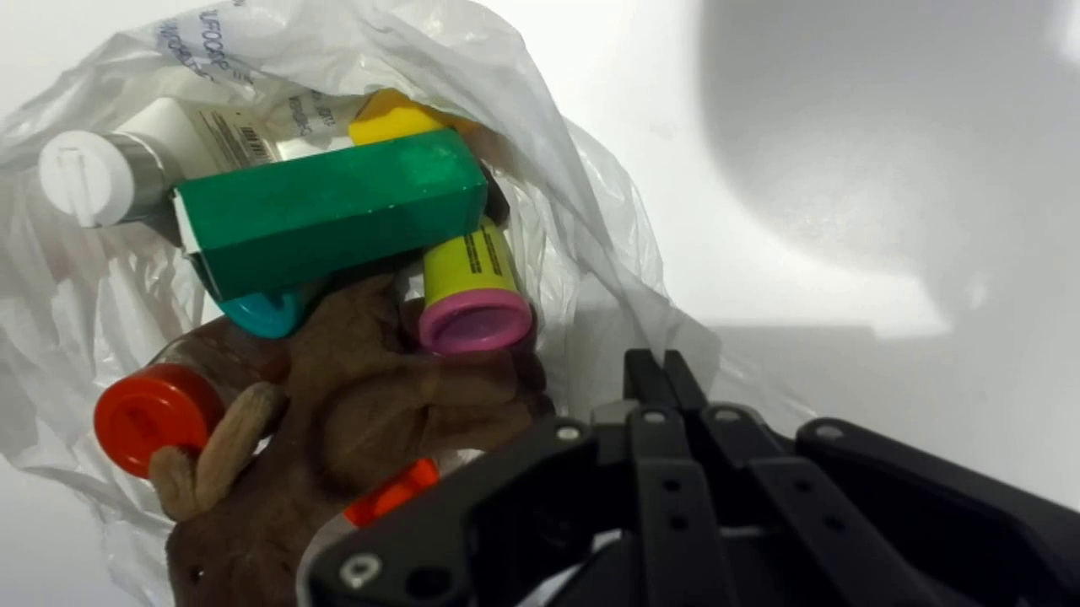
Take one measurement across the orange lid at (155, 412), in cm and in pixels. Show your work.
Real span ~ 3.0 cm
Edge pixels: (135, 373), (172, 445)
Span in the image = sqrt((172 - 135)**2 + (445 - 373)**2) = 81 px
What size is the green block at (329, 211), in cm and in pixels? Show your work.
Real span ~ 11.2 cm
Edge pixels: (184, 246), (483, 176)
Span in the image = sqrt((483 - 184)**2 + (246 - 176)**2) = 307 px
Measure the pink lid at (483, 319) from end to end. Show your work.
Real span ~ 4.9 cm
Edge pixels: (419, 326), (530, 315)
Span in the image = sqrt((530 - 419)**2 + (326 - 315)**2) = 112 px
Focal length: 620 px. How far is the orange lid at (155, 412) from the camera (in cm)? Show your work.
Depth = focal length * real span / span in the image = 620 * 3.0 / 81 = 23.0 cm
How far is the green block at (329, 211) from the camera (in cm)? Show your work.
Depth = focal length * real span / span in the image = 620 * 11.2 / 307 = 22.6 cm
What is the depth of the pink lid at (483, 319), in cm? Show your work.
Depth = focal length * real span / span in the image = 620 * 4.9 / 112 = 27.1 cm
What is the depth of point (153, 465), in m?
0.222
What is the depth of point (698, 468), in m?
0.102
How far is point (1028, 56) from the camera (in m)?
0.289
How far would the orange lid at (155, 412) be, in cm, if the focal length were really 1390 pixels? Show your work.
Depth = focal length * real span / span in the image = 1390 * 3.0 / 81 = 51.5 cm
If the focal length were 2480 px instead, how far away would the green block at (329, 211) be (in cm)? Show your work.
Depth = focal length * real span / span in the image = 2480 * 11.2 / 307 = 90.5 cm
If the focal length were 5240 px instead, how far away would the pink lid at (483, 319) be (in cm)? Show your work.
Depth = focal length * real span / span in the image = 5240 * 4.9 / 112 = 229.3 cm
